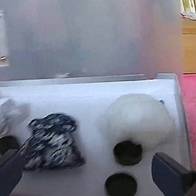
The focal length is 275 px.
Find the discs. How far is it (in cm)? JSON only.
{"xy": [121, 185], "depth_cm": 26.9}
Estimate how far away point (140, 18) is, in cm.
39.7
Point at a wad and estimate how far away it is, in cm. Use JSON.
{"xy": [138, 120], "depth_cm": 31.1}
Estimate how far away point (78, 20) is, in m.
0.418
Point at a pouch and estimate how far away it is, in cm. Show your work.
Location: (52, 142)
Opposite edges: (24, 145), (75, 139)
Size in the image = √((75 - 24)² + (145 - 139)²) = 51 px
True size ≈ 5.9 cm
Depth = focal length × true size / size in the image = 275 × 5.9 / 51 = 31.8 cm
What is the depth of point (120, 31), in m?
0.409
